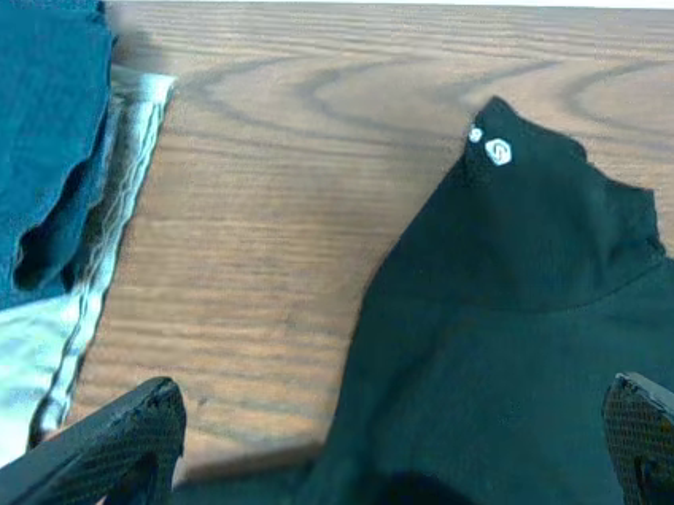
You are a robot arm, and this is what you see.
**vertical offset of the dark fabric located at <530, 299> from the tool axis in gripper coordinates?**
115 millimeters down

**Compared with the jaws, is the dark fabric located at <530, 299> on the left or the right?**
right

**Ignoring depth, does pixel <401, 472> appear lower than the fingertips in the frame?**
yes

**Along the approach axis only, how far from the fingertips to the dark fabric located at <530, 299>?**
approximately 199 millimeters

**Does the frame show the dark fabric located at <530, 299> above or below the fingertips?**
above

